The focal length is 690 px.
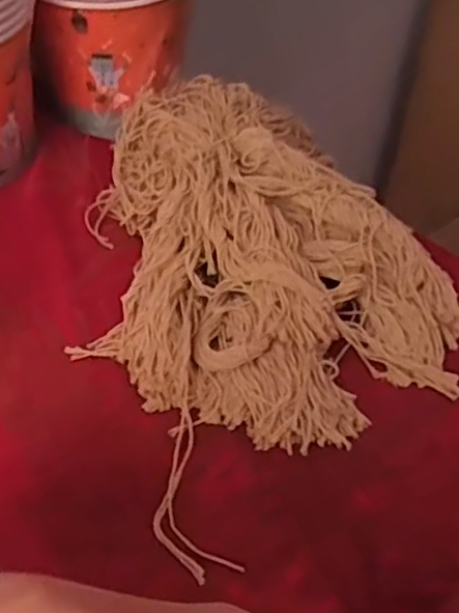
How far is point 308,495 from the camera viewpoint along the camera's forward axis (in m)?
0.428

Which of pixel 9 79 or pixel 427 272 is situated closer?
pixel 427 272

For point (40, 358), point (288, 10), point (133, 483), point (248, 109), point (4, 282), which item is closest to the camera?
point (133, 483)

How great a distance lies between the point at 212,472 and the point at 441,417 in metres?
0.170

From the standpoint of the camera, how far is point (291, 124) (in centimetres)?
63.8

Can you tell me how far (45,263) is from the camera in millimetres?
570

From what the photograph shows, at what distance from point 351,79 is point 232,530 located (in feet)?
5.071

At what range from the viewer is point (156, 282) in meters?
0.508

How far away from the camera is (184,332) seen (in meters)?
0.492

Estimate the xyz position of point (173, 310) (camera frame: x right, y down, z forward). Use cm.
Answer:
(-4.0, 0.4, 49.6)

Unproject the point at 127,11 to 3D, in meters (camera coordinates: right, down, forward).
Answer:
(-0.089, -0.254, 0.631)

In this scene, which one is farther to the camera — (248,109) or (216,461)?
(248,109)

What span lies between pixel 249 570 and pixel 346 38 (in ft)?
5.131

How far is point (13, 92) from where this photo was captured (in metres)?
0.611

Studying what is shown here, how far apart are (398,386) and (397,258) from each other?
9.7 centimetres

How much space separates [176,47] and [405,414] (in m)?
0.419

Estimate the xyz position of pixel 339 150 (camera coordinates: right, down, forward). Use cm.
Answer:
(28.5, -39.9, 186.5)

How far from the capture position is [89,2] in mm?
614

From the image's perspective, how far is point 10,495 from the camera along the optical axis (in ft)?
1.424

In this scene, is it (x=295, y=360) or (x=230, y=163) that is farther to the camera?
(x=230, y=163)

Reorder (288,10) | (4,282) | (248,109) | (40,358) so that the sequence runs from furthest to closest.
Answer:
(288,10)
(248,109)
(4,282)
(40,358)

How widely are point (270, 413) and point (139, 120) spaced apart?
11.72 inches

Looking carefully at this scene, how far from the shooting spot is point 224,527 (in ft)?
1.362
